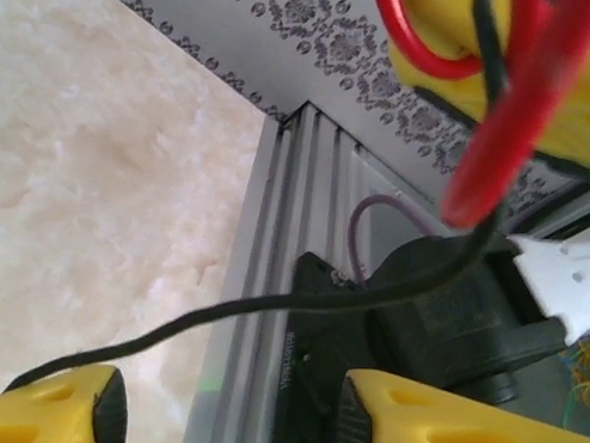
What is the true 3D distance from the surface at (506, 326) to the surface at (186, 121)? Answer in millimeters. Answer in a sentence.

The 3D distance between the surface at (506, 326) and the surface at (186, 121) comes to 271 mm.

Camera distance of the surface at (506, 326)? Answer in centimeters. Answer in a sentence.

The camera sees the surface at (506, 326) at a depth of 28.0 cm.

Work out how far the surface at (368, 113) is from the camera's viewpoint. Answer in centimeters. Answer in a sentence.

The surface at (368, 113) lies at roughly 59.6 cm from the camera.

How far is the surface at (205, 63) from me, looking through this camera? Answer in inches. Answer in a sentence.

The camera is separated from the surface at (205, 63) by 22.5 in.

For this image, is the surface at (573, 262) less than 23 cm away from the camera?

no

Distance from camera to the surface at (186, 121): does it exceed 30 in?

no

